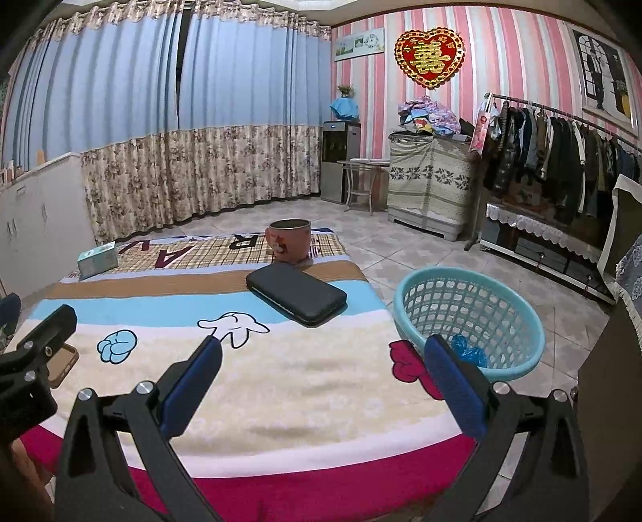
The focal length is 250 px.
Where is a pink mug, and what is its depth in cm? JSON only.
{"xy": [289, 240], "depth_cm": 43.1}
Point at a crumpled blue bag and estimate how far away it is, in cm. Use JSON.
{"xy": [466, 349], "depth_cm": 39.9}
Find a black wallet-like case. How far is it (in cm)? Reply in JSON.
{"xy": [297, 296], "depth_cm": 34.0}
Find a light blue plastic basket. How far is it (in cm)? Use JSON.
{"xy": [470, 317], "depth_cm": 41.0}
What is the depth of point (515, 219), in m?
1.511
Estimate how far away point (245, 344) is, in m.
0.268
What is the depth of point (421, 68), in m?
1.883
